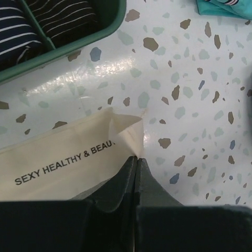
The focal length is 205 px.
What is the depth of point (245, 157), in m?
0.358
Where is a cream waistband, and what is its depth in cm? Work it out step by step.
Pixel: (57, 158)
Edges: (48, 131), (73, 197)
Span in the image = √((73 − 48)² + (197 − 131)²) = 71 px
Real span ≈ 7.7 cm
Distance = focal length × real span / span in the image = 205 × 7.7 / 71 = 22.2 cm
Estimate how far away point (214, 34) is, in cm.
29.7
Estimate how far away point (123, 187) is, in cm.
8.9
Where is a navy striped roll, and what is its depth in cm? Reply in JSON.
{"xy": [1, 31], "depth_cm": 13.5}
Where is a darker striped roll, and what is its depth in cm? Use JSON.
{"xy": [67, 15], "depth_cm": 15.9}
